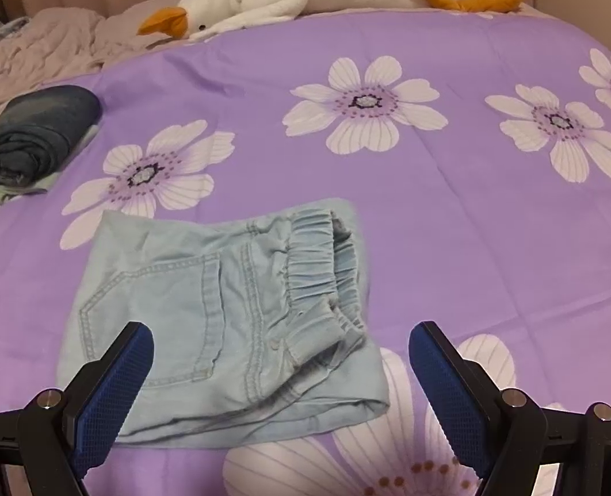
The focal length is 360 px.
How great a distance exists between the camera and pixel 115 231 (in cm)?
28.0

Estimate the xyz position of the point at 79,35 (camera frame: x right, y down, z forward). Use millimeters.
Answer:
(-767, -721, 865)

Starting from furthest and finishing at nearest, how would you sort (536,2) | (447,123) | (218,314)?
(536,2)
(447,123)
(218,314)

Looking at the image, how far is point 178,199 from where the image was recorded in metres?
0.372

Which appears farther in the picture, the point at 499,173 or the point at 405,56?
the point at 405,56

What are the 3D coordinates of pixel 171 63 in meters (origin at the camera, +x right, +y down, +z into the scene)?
(-0.241, -0.334, 0.547)

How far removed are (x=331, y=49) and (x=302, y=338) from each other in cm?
53.5

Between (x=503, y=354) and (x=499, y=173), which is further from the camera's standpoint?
(x=499, y=173)

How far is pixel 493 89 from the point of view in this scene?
1.543ft

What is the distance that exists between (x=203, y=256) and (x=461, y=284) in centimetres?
20.1

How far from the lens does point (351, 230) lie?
0.902ft

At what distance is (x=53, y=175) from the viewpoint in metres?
0.442

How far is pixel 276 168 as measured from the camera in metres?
0.388

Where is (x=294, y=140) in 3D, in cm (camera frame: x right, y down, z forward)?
(-1.3, -13.3, 42.6)

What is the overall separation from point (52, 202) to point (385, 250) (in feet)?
1.481

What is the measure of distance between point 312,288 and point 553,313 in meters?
0.190

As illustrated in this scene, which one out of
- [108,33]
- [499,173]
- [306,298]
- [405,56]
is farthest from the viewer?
[108,33]

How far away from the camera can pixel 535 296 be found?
0.236m

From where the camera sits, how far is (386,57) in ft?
1.746

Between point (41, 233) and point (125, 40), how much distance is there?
30.07 inches

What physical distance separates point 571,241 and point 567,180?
99mm

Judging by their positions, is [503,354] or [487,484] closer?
[487,484]

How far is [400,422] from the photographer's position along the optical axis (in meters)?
0.192
